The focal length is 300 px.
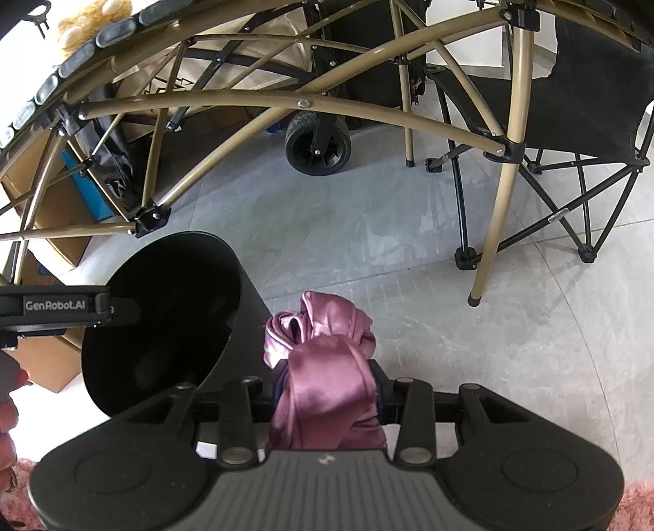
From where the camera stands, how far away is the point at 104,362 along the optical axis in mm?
279

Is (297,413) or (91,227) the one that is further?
(91,227)

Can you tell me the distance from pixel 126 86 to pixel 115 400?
74.2cm

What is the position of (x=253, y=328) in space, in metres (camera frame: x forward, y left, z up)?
(0.261, 0.067, -0.030)

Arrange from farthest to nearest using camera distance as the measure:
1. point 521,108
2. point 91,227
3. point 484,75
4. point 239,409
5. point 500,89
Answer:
point 484,75 > point 500,89 > point 91,227 > point 521,108 > point 239,409

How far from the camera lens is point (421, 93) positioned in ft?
2.536

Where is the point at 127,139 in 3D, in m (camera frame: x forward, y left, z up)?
(0.629, 0.564, 0.436)

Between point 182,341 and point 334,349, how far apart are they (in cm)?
39.8

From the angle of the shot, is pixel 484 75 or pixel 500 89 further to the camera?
pixel 484 75

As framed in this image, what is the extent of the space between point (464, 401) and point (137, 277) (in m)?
0.381

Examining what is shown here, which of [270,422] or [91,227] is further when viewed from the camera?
[91,227]

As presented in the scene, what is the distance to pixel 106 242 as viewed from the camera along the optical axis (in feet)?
2.808

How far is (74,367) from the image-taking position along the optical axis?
55.5 cm

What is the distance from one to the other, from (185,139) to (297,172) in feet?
2.460

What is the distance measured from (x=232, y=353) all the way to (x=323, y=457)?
0.622 ft

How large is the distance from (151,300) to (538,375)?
23.71 inches

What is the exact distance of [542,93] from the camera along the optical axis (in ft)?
1.278

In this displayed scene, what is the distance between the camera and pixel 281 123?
3.155 ft

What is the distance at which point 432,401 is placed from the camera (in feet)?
0.262

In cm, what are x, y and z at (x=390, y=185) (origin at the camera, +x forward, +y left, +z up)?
(70.2, -15.0, 26.8)

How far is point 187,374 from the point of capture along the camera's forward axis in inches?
17.53

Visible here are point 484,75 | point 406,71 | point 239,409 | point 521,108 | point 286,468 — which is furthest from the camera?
point 484,75

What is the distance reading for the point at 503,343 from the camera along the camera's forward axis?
1.472 ft
